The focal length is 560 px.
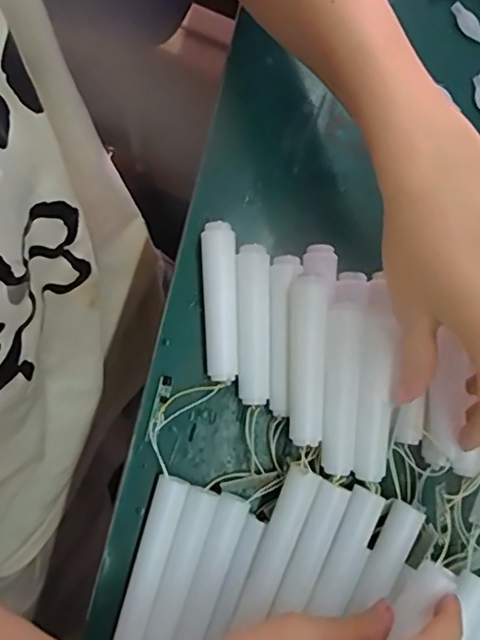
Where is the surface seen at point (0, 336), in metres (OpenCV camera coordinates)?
(-0.147, 0.010, 0.340)

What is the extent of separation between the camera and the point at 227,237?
12.61 inches

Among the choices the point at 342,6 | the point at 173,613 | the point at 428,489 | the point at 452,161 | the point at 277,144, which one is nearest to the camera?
the point at 452,161

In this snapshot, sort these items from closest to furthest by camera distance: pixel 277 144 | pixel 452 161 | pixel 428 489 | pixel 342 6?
pixel 452 161, pixel 342 6, pixel 428 489, pixel 277 144

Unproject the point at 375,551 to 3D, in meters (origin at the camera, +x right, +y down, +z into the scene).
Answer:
(0.071, 0.121, 0.305)

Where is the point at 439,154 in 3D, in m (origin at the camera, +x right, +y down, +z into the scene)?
(0.085, -0.070, 0.238)

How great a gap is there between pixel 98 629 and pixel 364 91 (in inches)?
11.48

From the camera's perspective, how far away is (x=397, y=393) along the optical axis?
0.301 m

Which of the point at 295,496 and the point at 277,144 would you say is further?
the point at 277,144

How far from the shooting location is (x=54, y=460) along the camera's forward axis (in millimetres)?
487

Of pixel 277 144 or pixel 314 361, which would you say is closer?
pixel 314 361

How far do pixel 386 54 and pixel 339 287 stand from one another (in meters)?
0.127

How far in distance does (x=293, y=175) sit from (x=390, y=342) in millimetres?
123

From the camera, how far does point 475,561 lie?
0.307m

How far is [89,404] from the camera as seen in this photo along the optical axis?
0.490m

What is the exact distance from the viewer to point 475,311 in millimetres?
240

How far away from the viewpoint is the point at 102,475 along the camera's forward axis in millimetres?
564

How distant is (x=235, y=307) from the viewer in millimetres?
319

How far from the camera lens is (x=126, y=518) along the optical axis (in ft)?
1.002

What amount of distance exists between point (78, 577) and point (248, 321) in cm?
35.9

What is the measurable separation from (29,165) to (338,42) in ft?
0.545

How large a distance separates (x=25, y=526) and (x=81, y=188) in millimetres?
313

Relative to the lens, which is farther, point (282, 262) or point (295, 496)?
point (282, 262)
